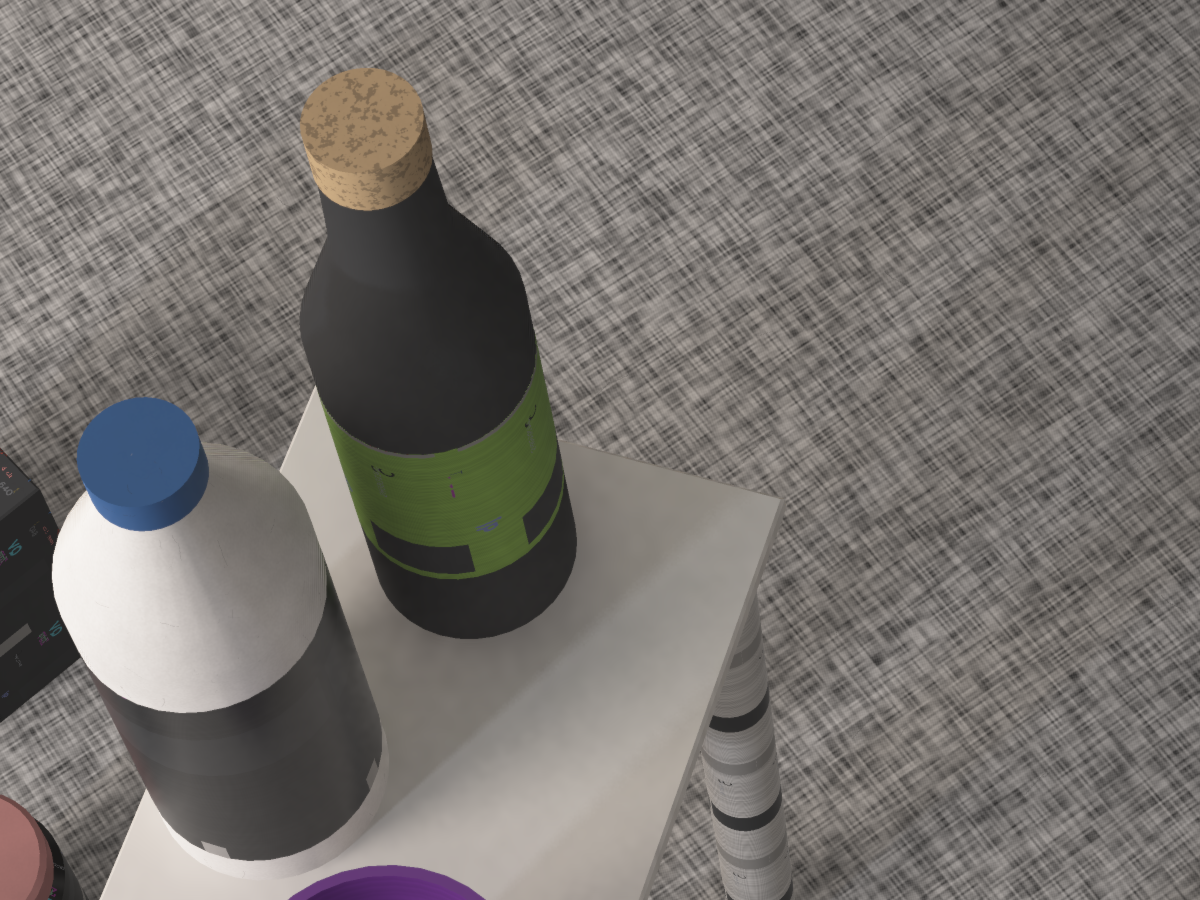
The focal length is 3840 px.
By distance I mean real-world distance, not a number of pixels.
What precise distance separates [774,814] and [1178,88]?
0.403 metres

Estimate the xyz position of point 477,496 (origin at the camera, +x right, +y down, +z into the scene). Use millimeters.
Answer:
(-33, 13, 1036)

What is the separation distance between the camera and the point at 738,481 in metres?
1.457

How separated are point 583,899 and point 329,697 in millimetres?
106

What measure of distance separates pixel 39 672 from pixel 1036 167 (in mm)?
434

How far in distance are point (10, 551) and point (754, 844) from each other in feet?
0.944

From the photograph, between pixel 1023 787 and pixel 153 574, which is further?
pixel 1023 787

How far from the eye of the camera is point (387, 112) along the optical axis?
3.027 feet

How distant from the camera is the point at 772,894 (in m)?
1.325

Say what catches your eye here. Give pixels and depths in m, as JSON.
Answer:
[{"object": "bottle", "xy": [429, 374], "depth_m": 0.982}]

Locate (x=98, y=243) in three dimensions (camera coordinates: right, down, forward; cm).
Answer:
(-20.0, -8.2, 153.3)

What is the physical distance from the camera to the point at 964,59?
5.042 ft

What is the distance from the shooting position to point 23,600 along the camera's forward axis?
1388 mm

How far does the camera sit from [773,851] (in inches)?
50.94

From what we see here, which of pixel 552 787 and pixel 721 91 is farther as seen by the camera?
pixel 721 91

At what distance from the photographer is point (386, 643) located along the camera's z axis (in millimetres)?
1114

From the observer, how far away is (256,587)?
95.8cm

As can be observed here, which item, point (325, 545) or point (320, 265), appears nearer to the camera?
point (320, 265)
